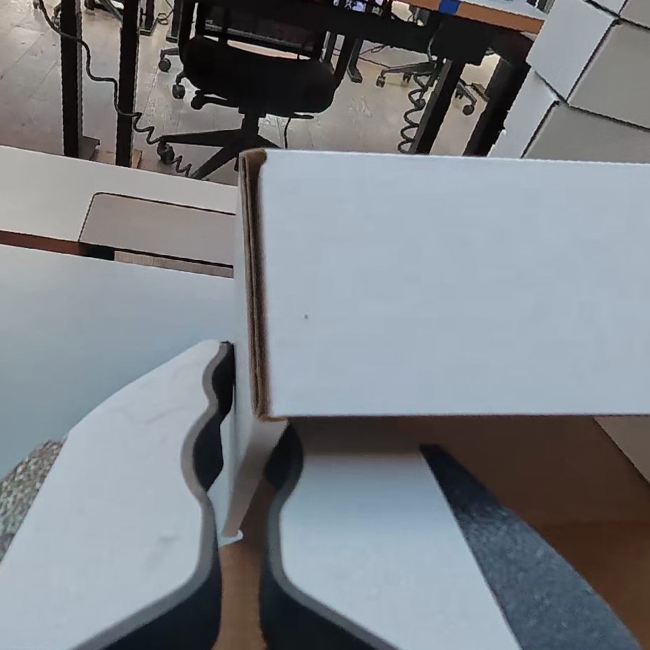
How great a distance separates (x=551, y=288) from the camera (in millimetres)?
98

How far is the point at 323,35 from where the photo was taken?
2241 millimetres

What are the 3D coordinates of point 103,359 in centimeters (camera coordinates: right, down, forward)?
(-14.9, 2.5, 34.8)

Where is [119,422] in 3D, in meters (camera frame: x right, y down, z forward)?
(-0.037, 0.018, 0.092)

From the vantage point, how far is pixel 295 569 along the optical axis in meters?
0.069

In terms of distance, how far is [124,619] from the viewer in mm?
59

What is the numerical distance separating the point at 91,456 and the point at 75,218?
0.445 metres

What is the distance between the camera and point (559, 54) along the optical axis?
1.634ft

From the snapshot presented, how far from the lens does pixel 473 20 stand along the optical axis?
168.1 centimetres

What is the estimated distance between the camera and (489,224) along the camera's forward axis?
103 mm

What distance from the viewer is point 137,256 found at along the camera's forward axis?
0.461 meters

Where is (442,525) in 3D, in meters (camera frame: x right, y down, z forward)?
(0.015, 0.029, 0.079)

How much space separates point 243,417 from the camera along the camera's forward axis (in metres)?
0.102
